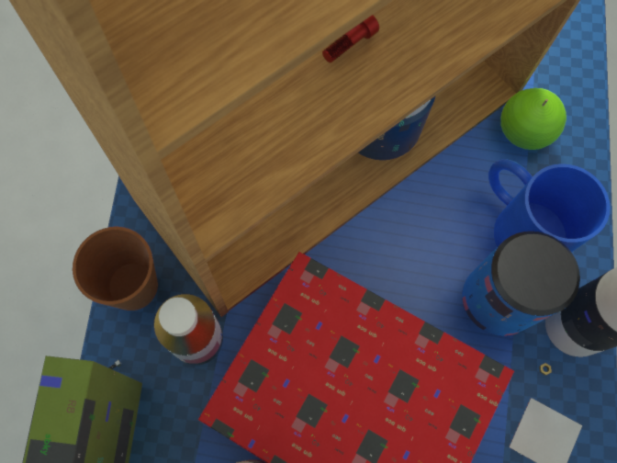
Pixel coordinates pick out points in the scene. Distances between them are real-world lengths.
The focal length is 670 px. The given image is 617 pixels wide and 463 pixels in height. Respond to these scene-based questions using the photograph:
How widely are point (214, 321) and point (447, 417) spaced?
0.218m

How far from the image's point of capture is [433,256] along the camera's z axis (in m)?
0.690

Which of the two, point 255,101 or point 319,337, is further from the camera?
point 319,337

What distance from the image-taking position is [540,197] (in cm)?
69.1

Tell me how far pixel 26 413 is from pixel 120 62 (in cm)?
130.9

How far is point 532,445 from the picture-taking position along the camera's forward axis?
635mm

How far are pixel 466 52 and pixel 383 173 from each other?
0.191 metres

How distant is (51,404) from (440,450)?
318 mm

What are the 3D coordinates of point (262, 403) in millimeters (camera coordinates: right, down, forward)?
(-40, 150, 581)

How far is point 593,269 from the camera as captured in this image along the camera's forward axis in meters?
0.692

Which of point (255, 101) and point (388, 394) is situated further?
point (388, 394)

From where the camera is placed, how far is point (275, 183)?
0.503m

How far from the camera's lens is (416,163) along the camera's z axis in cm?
71.2

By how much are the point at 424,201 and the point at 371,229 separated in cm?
6.4

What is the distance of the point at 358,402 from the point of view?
584mm

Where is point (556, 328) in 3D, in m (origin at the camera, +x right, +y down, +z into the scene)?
(0.235, 0.092, 0.647)

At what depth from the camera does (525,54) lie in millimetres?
688

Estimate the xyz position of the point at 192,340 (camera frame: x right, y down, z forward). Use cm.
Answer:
(-9.8, 9.2, 56.1)

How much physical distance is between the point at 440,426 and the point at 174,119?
387mm

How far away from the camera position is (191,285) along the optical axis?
0.676 m
